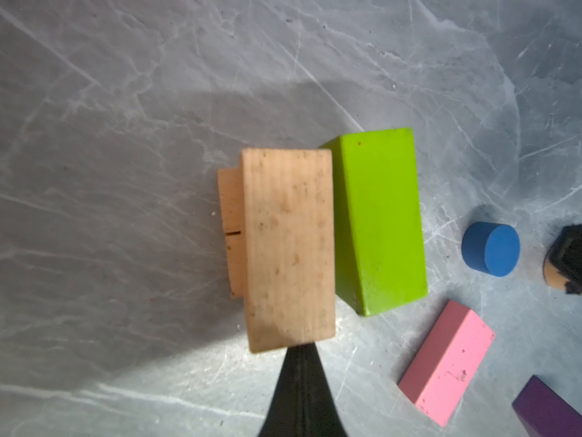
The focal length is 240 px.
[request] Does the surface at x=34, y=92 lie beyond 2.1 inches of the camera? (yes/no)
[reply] yes
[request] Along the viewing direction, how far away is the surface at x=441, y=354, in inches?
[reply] 5.4 inches
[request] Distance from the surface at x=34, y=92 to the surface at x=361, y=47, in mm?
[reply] 142 millimeters
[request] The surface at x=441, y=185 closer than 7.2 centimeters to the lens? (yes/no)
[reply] no
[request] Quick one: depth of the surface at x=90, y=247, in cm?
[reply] 10.3 centimeters
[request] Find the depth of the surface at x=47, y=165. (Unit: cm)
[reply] 9.8 centimeters
